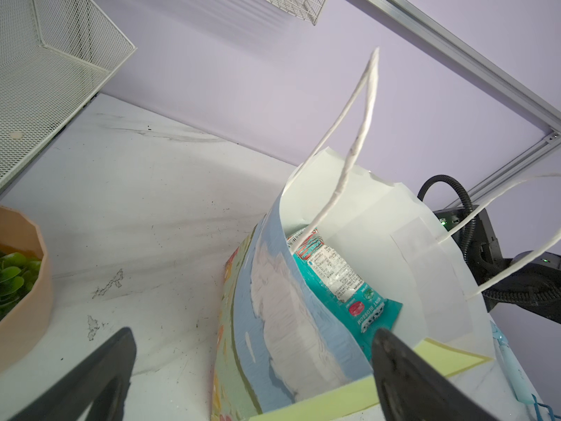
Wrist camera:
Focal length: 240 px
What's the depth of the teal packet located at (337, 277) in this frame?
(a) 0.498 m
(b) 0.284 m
b
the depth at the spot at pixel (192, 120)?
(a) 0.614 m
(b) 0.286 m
a
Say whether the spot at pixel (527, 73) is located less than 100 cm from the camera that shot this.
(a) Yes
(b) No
a
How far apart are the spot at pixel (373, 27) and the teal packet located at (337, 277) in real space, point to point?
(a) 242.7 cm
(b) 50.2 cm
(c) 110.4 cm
b
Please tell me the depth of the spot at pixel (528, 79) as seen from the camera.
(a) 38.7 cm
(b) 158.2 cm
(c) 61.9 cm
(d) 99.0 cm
c
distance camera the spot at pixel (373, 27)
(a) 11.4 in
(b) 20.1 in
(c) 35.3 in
b
